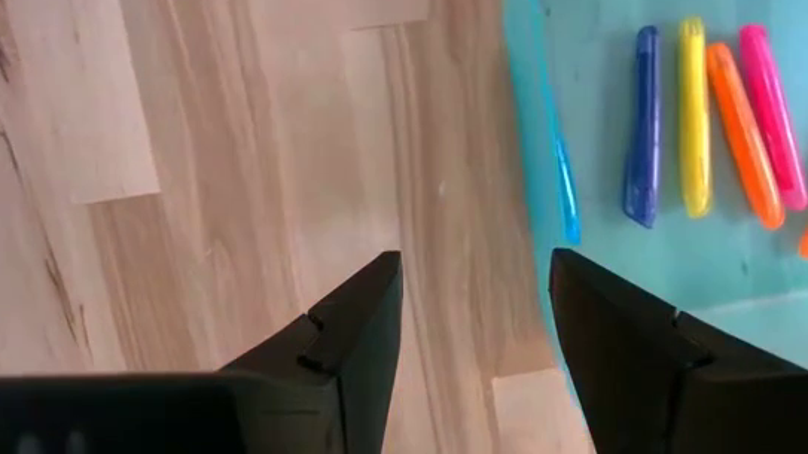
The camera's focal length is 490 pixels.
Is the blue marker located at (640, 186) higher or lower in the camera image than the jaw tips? higher
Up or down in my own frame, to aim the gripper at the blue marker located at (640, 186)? down
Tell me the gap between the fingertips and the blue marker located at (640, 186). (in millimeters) approximately 133 mm
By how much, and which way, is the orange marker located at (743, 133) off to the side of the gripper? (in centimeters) right 12.5 cm
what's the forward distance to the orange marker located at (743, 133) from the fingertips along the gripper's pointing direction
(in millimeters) approximately 112 mm
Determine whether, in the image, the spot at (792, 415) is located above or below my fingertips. below
